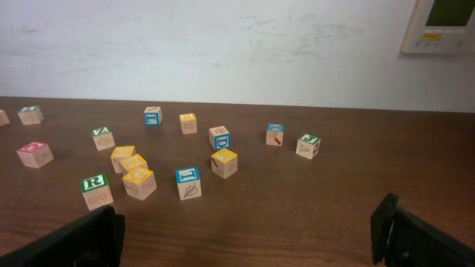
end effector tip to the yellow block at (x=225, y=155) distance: 28.0 cm
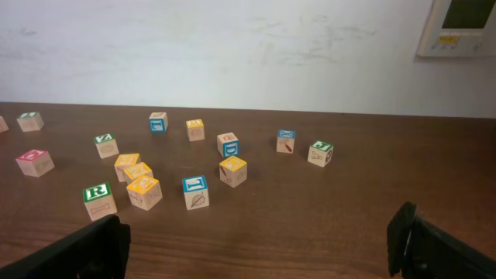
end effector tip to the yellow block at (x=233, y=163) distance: 28.0 cm
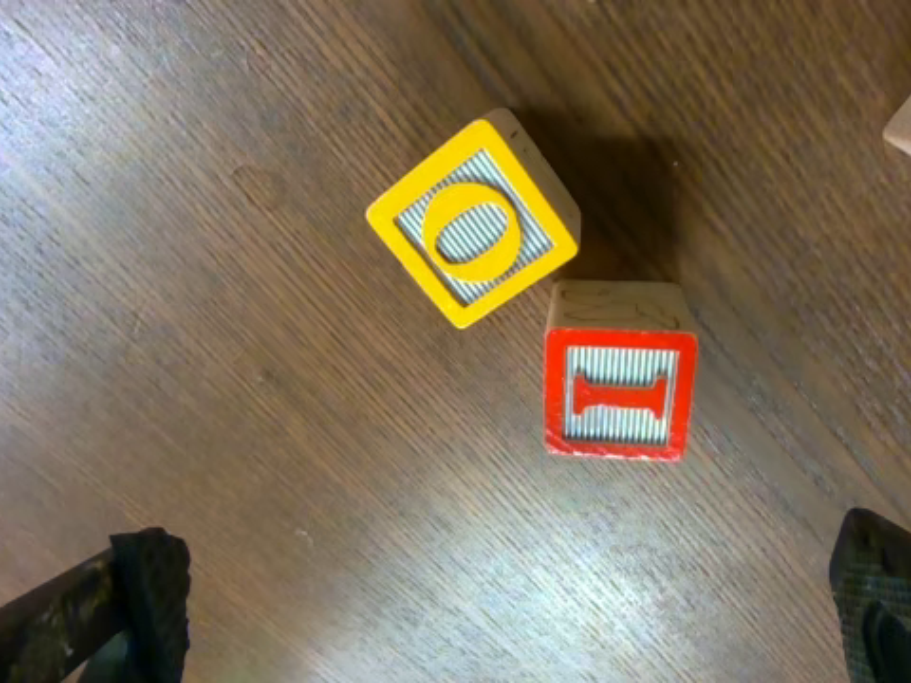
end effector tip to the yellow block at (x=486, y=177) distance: 6.6 cm
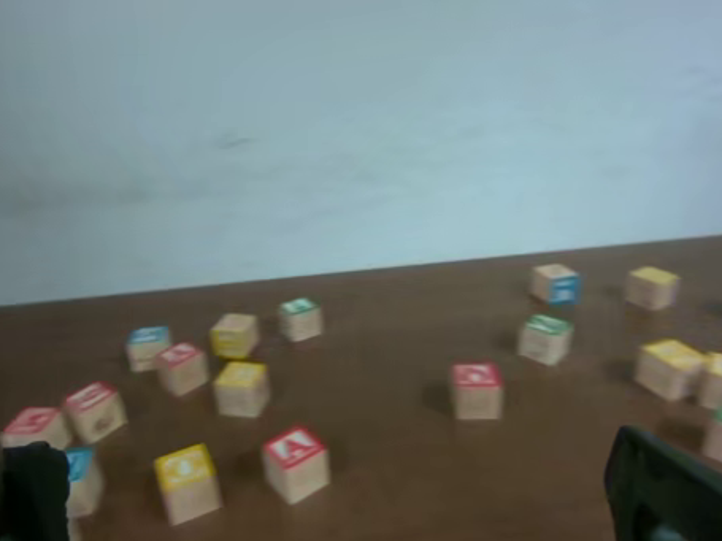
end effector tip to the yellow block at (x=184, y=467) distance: 25.4 cm
